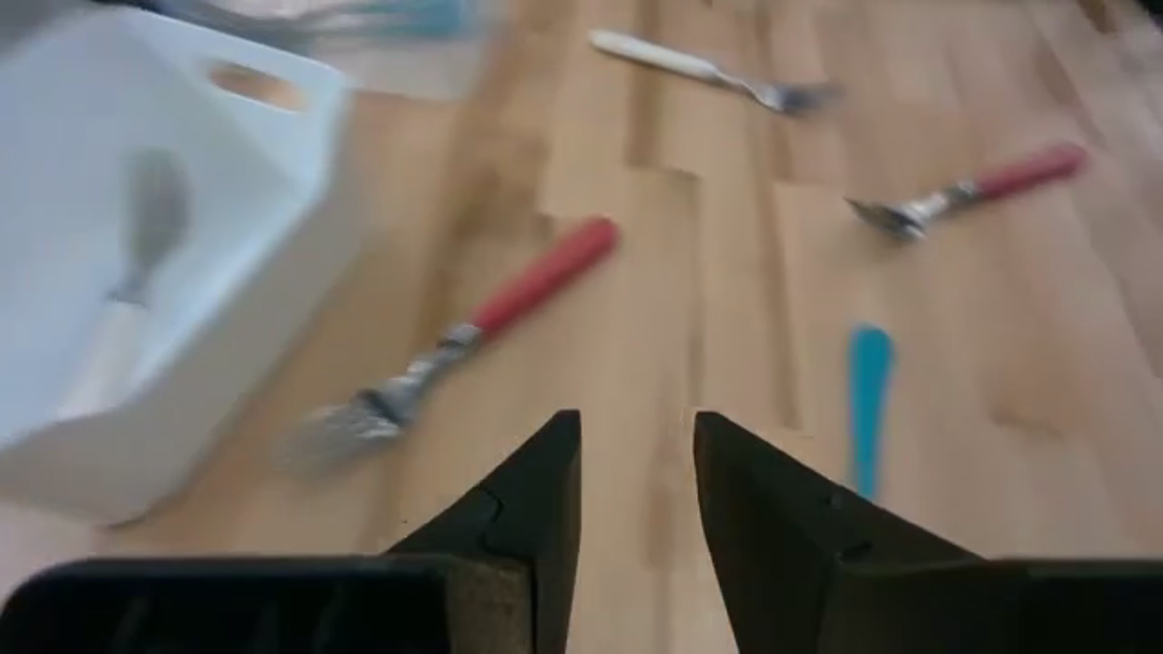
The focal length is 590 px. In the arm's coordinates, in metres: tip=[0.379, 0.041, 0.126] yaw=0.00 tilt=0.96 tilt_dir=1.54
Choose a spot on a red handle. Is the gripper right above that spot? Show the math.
Red handle: pixel (591, 238)
Spot straight below the gripper: (599, 588)
Error right in the picture ≈ -0.003 m
Error up in the picture ≈ 0.164 m
Picture right, in the arm's axes = (cos(yaw), sin(yaw)) = (cos(0.00), sin(0.00)) = (1.000, 0.000)
Picture up, in the arm's axes = (-sin(yaw), cos(yaw)) = (0.000, 1.000)
Move = error right × picture right + error up × picture up = -0.003 × (1.000, 0.000) + 0.164 × (0.000, 1.000) = (-0.003, 0.164) m
Target = tip + move = (0.379, 0.041) + (-0.003, 0.164) = (0.376, 0.205) m
Length of the move = √((-0.003)² + 0.164²) = 0.164 m
Lined up (within 0.02 m)? 0.164 ≥ 0.02, so no
